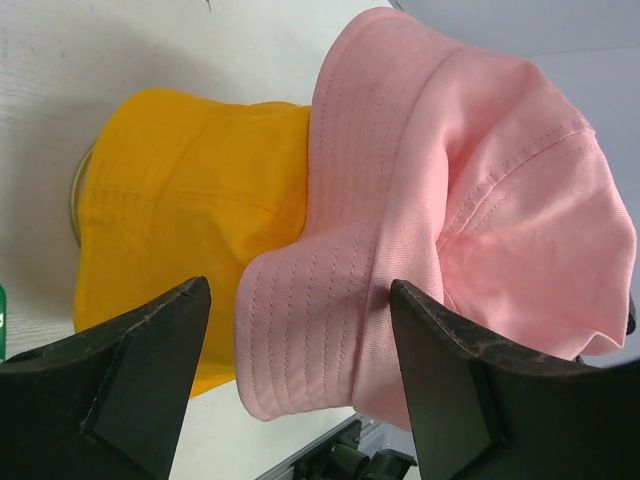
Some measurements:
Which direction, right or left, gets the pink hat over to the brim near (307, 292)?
Left
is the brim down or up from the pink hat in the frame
Down
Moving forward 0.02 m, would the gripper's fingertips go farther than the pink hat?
Nope
